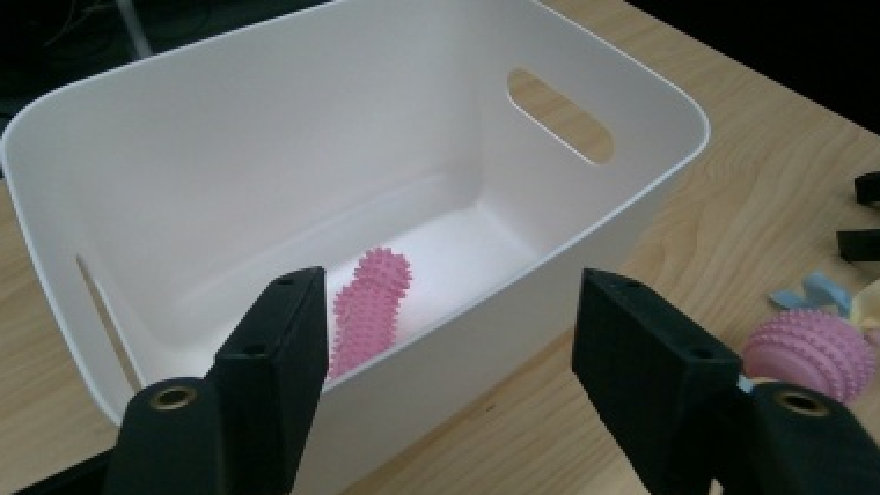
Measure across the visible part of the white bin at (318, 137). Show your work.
Physical size ≈ 25.9 cm
Opposite edges: (71, 344), (688, 98)
Size in the image = √((688 − 71)² + (344 − 98)²) = 664 px
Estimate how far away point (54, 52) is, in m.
1.632
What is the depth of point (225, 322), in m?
0.309
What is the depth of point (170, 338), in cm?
29.8
